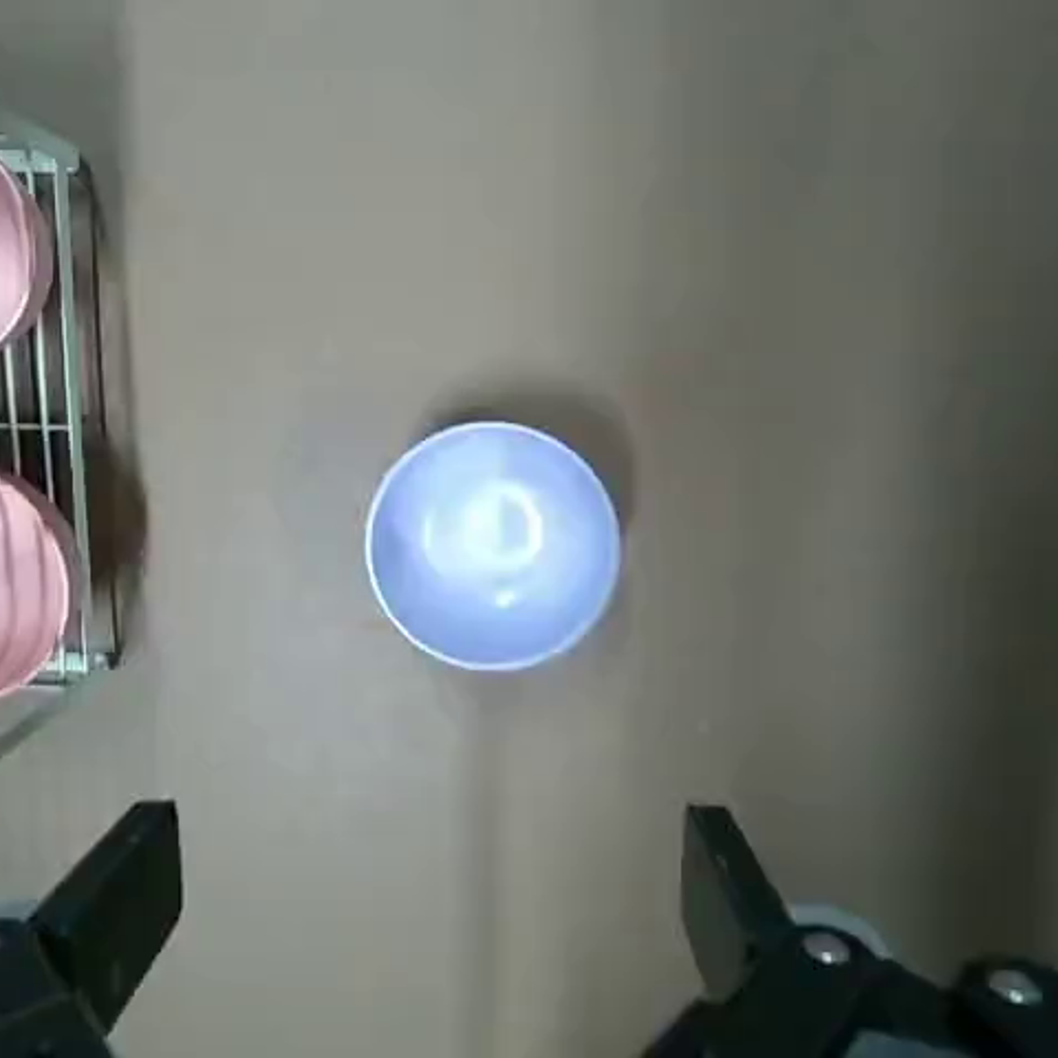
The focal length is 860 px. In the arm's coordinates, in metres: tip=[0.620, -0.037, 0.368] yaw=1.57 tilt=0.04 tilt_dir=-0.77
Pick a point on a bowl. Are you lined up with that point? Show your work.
Bowl: pixel (492, 543)
Going straight down, the gripper lands at: (495, 533)
Error right in the picture ≈ -0.001 m
Error up in the picture ≈ -0.006 m
Picture right, in the arm's axes = (cos(yaw), sin(yaw)) = (cos(1.57), sin(1.57)) = (0.001, 1.000)
Picture up, in the arm's axes = (-sin(yaw), cos(yaw)) = (-1.000, 0.001)
Move = error right × picture right + error up × picture up = -0.001 × (0.001, 1.000) + (-0.006) × (-1.000, 0.001) = (0.006, -0.001) m
Goal = tip + move = (0.620, -0.037) + (0.006, -0.001) = (0.626, -0.038) m
Length of the move = √(0.006² + (-0.001)²) = 0.006 m
Lined up (within 0.02 m)? 0.006 < 0.02, so yes
